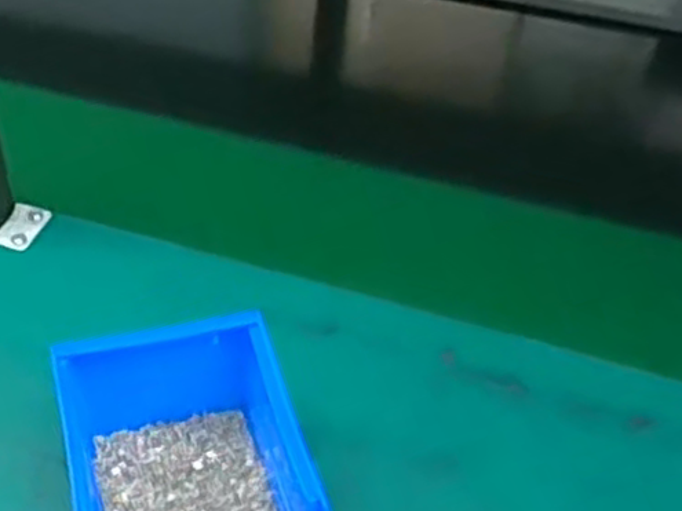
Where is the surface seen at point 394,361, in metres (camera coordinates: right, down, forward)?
(0.028, 0.062, 0.538)

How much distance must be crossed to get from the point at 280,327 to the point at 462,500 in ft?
0.476

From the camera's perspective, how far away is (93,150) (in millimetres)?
735

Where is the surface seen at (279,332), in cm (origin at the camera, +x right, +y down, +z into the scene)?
(-3.9, 4.7, 54.5)

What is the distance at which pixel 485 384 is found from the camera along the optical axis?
0.533 metres

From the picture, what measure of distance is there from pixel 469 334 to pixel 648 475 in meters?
0.126

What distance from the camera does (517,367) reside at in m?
0.545

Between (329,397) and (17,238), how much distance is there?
236 millimetres

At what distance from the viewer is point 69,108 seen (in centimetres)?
72.8

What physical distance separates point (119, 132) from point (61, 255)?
17.6cm

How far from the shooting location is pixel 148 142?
29.16 inches

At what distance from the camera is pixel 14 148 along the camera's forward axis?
720 mm

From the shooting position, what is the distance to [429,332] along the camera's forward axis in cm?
56.3

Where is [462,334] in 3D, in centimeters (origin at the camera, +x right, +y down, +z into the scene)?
(6.9, 4.9, 56.7)

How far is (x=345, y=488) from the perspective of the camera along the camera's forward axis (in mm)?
484

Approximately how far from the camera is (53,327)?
0.550 metres
